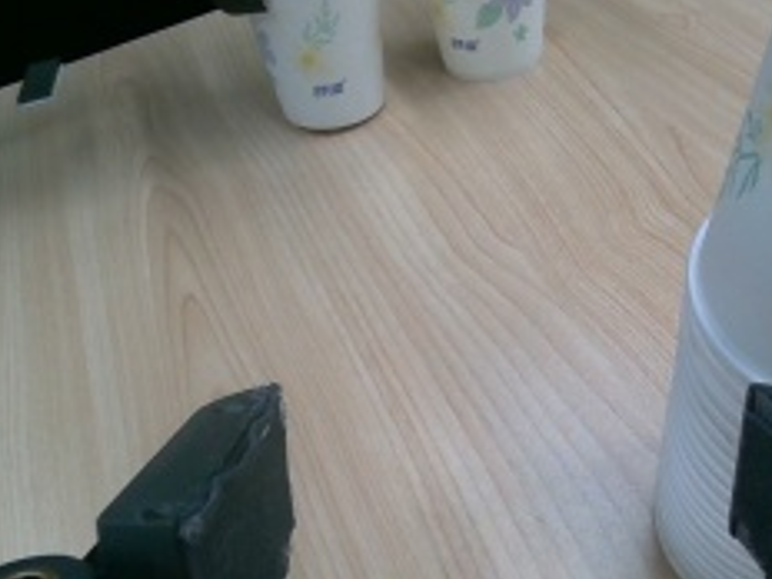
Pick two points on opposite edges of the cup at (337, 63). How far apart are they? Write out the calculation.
True size ≈ 5.3 cm
Opposite edges: (267, 63), (381, 63)
Apparent size = 381 - 267 = 114 px
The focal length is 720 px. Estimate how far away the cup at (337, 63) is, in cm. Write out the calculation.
Depth = focal length × true size / apparent size = 720 × 5.3 / 114 = 33.5 cm
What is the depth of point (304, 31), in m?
0.322
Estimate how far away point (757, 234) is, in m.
0.113
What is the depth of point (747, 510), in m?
0.097
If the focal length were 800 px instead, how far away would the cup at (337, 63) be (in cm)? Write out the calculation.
Depth = focal length × true size / apparent size = 800 × 5.3 / 114 = 37.2 cm
